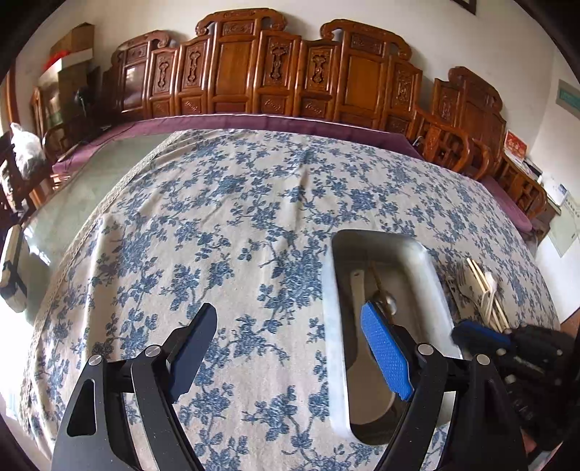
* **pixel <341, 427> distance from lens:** 120 millimetres
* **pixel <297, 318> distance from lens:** 220 millimetres
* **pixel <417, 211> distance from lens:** 374 millimetres
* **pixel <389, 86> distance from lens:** 899 millimetres
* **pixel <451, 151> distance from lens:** 684 millimetres
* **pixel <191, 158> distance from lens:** 424 millimetres
